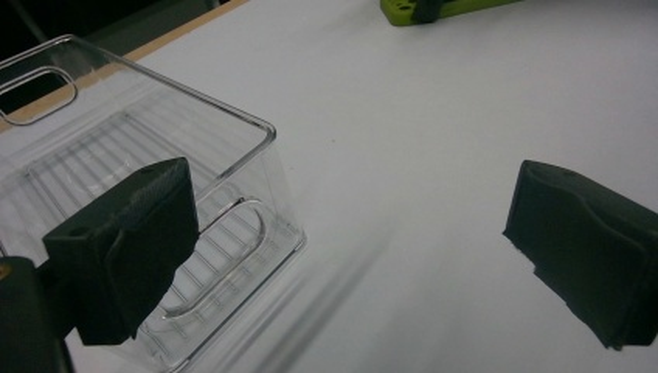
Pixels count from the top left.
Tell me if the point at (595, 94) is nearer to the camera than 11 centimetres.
No

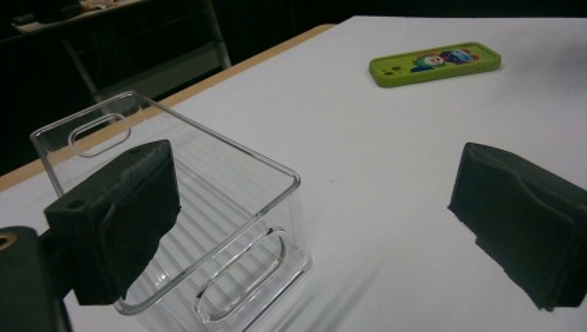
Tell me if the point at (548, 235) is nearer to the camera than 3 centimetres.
No

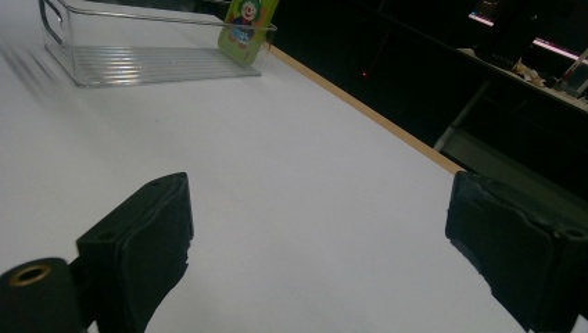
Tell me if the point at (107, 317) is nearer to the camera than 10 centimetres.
Yes

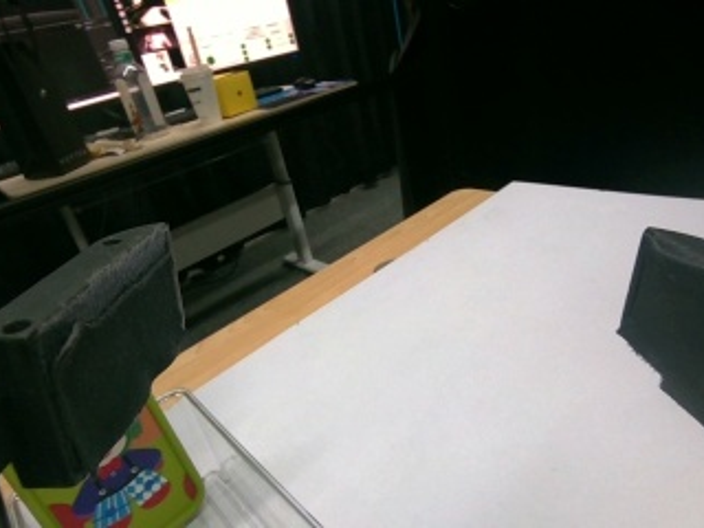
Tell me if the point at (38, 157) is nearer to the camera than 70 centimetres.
No

